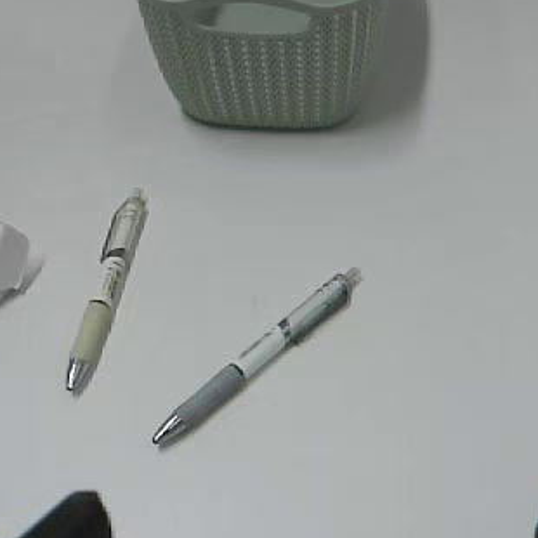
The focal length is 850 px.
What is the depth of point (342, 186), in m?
0.501
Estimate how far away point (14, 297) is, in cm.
45.0
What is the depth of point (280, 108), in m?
0.515
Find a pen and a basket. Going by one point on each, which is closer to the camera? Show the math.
Pen: pixel (330, 297), depth ≈ 43.8 cm
Basket: pixel (250, 58), depth ≈ 48.4 cm
Comparison: 43.8 < 48.4
Closer to the camera: pen
